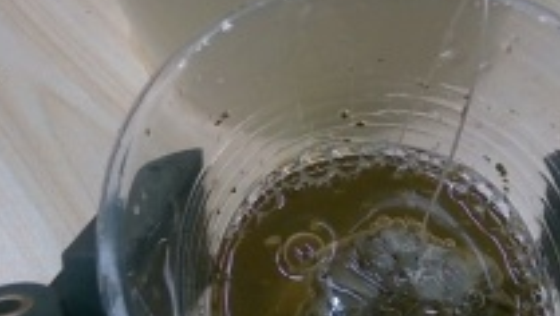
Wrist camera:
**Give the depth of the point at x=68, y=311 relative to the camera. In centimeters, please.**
Roughly 7.1 cm

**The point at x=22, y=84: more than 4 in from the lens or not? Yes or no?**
Yes

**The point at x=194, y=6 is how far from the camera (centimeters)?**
Roughly 14.4 cm

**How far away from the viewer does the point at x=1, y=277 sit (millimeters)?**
Roughly 167 mm

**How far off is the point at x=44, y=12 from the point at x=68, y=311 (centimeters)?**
Roughly 17.5 cm

